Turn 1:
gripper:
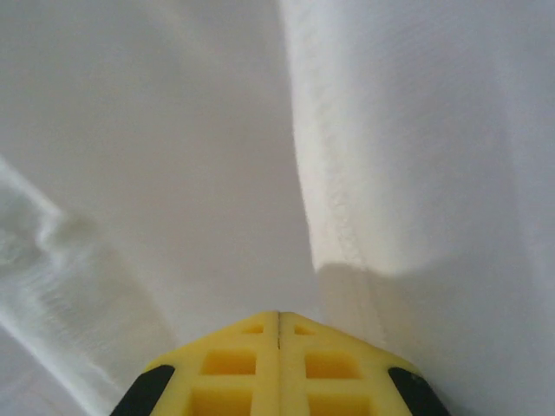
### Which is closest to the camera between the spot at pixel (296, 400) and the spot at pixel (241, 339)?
The spot at pixel (296, 400)

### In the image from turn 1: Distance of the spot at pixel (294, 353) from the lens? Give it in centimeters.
6.9 centimetres

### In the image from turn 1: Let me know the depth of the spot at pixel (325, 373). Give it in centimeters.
7.1 centimetres

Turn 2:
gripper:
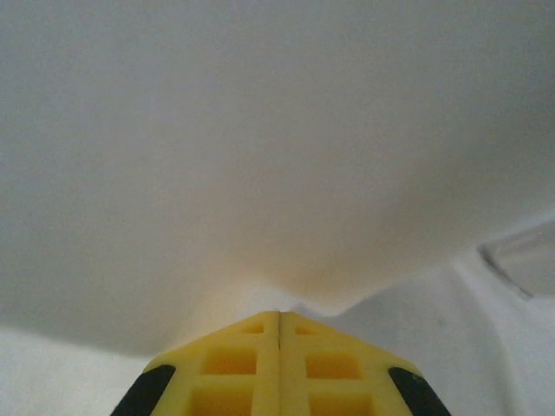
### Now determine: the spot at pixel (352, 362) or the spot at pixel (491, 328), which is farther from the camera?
The spot at pixel (491, 328)

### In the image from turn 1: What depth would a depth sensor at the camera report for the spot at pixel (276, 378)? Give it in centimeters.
6.0 centimetres

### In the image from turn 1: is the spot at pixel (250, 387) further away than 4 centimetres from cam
Yes

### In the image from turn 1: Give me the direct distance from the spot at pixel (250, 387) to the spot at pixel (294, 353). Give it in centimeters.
1.3 centimetres

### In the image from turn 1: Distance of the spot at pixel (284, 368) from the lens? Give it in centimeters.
6.3 centimetres

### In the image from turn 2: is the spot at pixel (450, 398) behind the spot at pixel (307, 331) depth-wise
Yes

